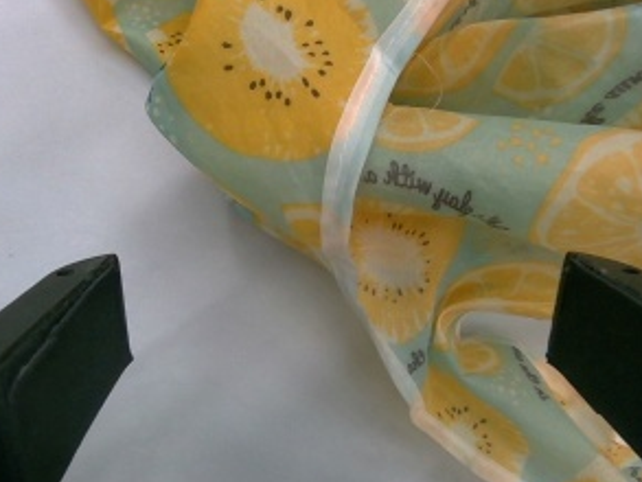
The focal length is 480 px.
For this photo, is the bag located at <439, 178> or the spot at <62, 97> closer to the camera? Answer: The bag located at <439, 178>
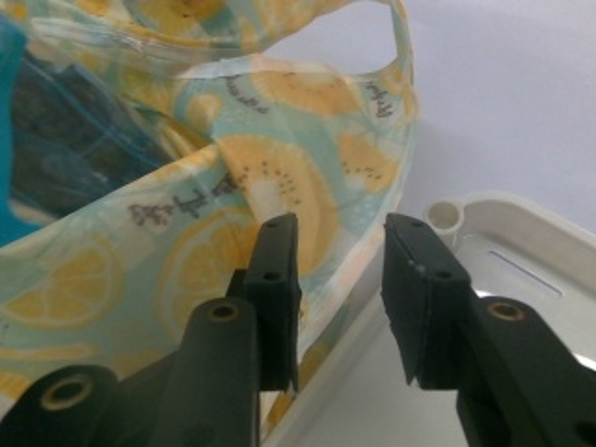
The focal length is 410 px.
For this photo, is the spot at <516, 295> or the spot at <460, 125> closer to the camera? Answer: The spot at <516, 295>
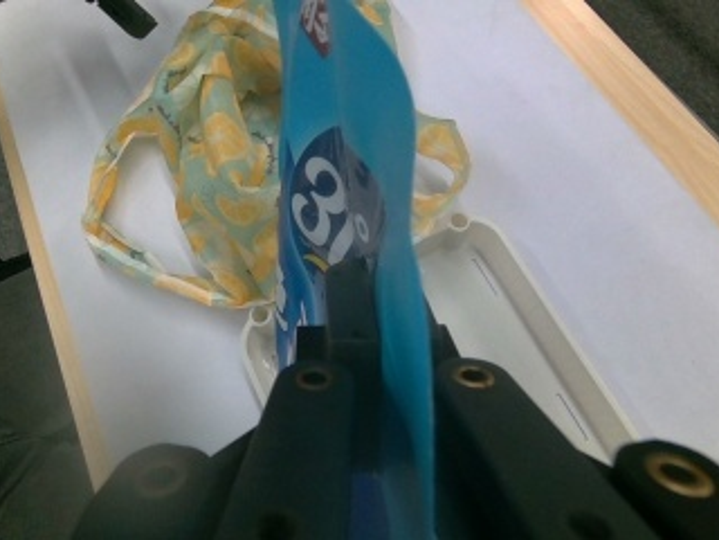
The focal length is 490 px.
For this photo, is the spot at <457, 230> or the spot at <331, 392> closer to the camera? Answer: The spot at <331, 392>
